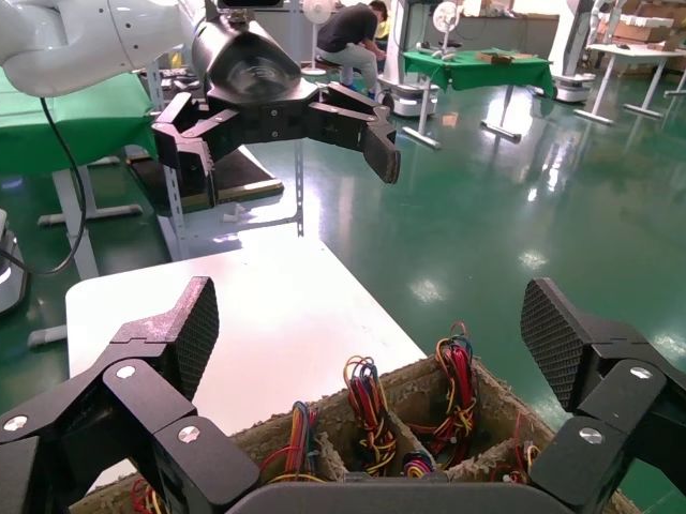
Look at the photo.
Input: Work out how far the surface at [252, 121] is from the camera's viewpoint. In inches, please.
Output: around 12.2 in
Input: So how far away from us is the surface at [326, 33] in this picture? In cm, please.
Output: around 451.6 cm
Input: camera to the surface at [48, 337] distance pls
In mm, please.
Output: around 1779 mm
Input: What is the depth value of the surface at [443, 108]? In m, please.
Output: around 4.887 m
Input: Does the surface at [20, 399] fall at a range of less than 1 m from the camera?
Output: no
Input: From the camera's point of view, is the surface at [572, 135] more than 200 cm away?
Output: yes
